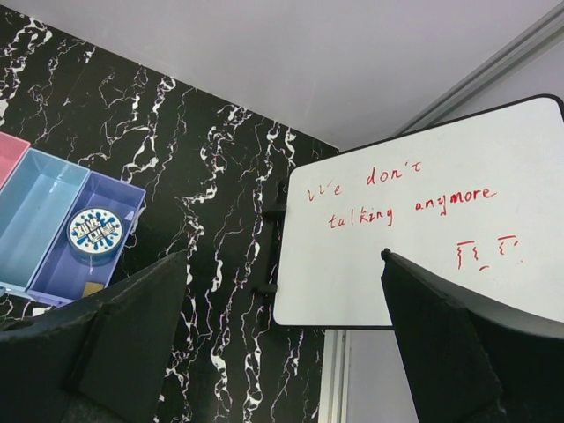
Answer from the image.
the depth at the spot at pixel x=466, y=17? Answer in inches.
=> 18.1 inches
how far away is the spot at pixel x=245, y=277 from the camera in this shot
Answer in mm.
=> 572 millimeters
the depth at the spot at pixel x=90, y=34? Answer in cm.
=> 58.1 centimeters
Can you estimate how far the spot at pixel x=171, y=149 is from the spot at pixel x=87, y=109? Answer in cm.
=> 14.2 centimeters
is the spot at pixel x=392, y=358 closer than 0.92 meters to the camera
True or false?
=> true
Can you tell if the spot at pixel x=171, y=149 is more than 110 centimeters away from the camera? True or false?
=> false
